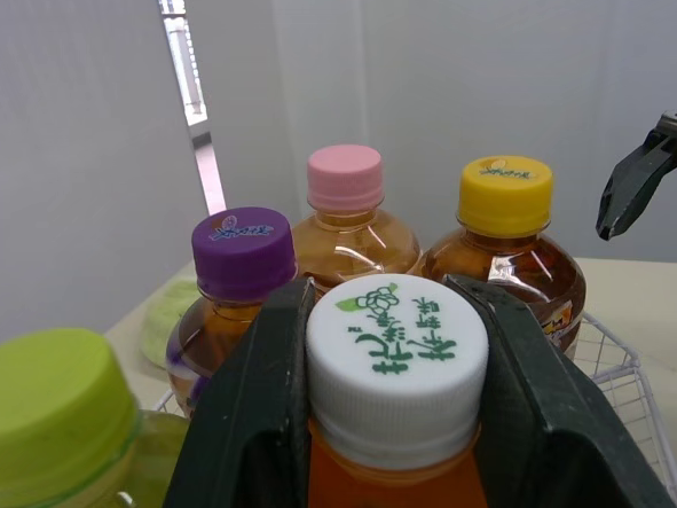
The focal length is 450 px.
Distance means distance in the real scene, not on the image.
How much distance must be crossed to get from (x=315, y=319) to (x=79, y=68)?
2.418 feet

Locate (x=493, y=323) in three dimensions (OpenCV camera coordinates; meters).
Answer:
(0.027, 0.012, 0.079)

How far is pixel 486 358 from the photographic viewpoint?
0.071 metres

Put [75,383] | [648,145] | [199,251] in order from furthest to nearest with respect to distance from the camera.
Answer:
[648,145]
[199,251]
[75,383]

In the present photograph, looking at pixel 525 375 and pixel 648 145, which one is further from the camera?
pixel 648 145

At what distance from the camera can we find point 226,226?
137 mm

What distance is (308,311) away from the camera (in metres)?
0.087

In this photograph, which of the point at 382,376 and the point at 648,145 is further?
the point at 648,145

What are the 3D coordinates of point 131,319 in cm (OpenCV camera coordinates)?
(-30.7, 9.7, 66.6)

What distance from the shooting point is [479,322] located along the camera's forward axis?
0.077 m

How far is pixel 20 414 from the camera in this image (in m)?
0.079

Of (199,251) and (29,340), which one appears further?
(199,251)

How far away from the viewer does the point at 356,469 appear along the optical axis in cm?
7.4

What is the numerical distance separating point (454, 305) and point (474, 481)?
0.098ft

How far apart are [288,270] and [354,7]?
2.548 ft

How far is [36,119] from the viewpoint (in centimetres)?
60.5

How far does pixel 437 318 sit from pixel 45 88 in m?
0.715

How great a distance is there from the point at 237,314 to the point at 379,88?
0.783 metres

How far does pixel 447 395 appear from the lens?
0.066m

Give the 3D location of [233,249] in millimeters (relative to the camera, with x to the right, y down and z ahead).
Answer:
(-29, -1, 125)

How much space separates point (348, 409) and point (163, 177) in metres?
0.816

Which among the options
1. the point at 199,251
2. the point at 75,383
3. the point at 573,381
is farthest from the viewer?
the point at 199,251

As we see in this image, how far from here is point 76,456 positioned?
82 millimetres
